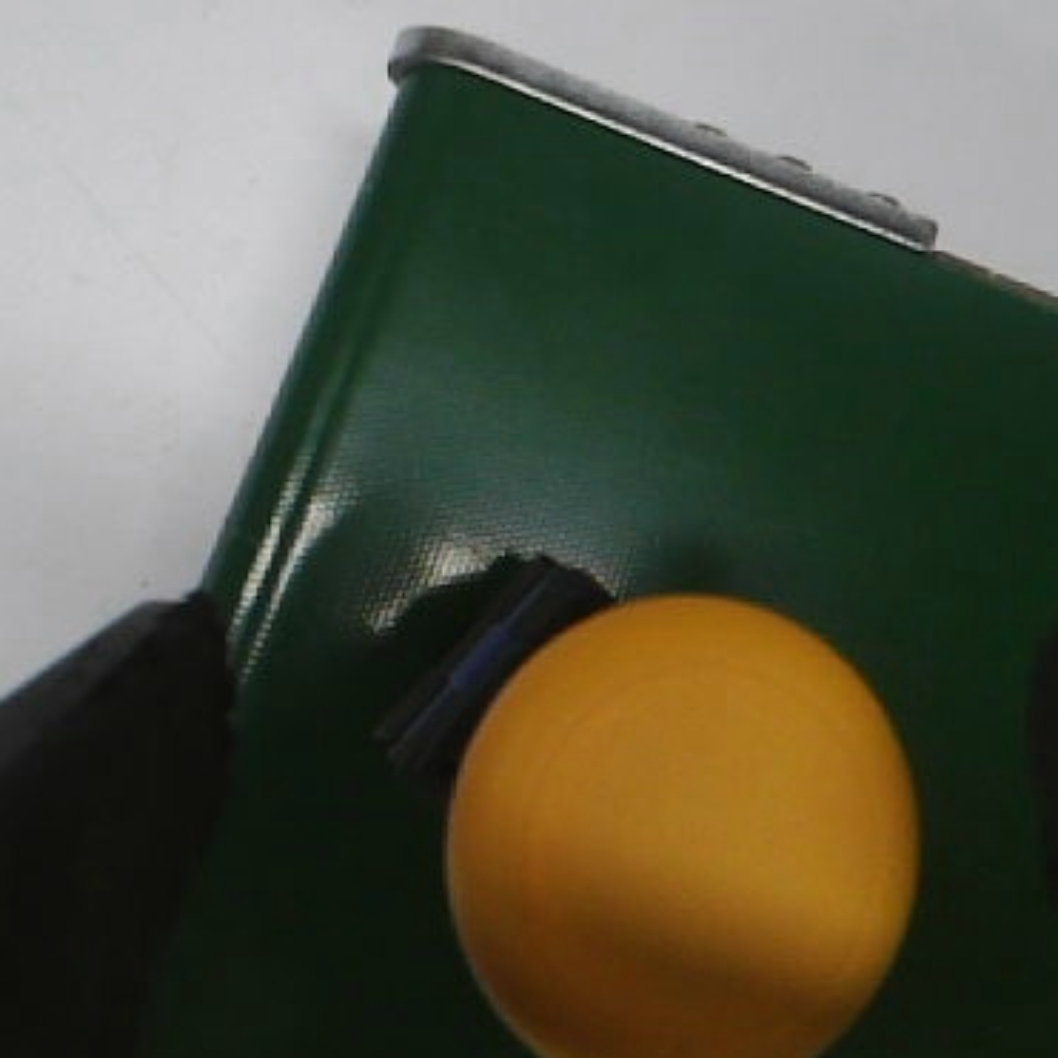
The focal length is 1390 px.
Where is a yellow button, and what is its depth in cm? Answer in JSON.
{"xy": [680, 845], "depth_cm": 11.8}
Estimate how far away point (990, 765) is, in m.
0.194
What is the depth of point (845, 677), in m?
0.128
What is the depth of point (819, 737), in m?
0.122
